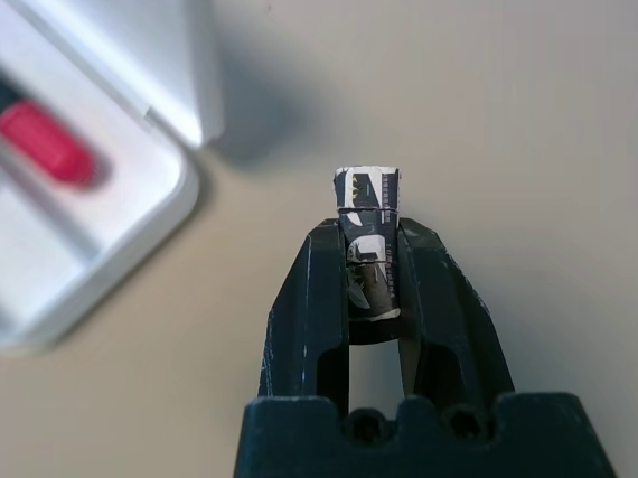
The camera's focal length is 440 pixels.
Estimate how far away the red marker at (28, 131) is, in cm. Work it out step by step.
Real span ≈ 1.6 cm
Edge pixels: (16, 147), (45, 111)
Span in the image = √((45 - 16)² + (147 - 111)²) = 46 px
Distance from the camera = focal length × real span / span in the image = 440 × 1.6 / 46 = 15.3 cm
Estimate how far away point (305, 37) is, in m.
0.185
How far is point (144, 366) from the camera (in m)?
0.139
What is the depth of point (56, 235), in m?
0.149
